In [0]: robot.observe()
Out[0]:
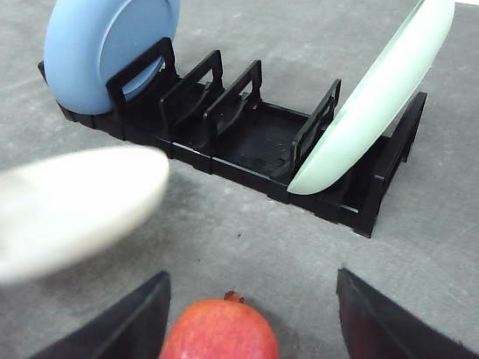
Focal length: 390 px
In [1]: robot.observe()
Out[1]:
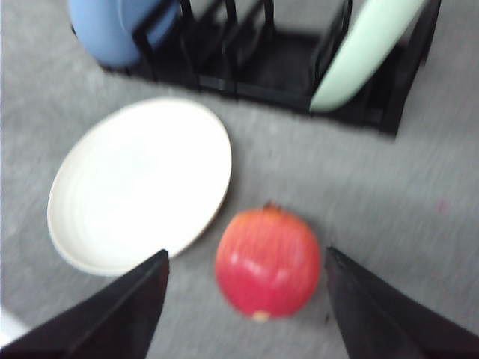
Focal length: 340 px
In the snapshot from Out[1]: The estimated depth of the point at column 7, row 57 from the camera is 58.0 centimeters.
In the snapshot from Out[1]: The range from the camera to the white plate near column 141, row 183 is 37.1 centimeters.
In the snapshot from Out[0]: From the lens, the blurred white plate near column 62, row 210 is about 32.1 centimeters away.
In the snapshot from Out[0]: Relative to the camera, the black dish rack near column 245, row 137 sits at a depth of 45.3 centimeters.
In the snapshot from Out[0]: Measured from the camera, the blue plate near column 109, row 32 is 38.8 centimeters away.
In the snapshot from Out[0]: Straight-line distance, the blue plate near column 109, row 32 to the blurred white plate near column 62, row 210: 18.0 centimeters.
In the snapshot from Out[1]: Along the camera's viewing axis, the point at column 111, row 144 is 39.8 centimeters out.
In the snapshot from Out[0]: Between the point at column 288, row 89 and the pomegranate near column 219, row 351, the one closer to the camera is the pomegranate near column 219, row 351.
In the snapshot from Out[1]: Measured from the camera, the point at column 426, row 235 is 27.0 centimeters away.
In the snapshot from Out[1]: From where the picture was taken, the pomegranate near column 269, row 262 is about 21.8 centimeters away.
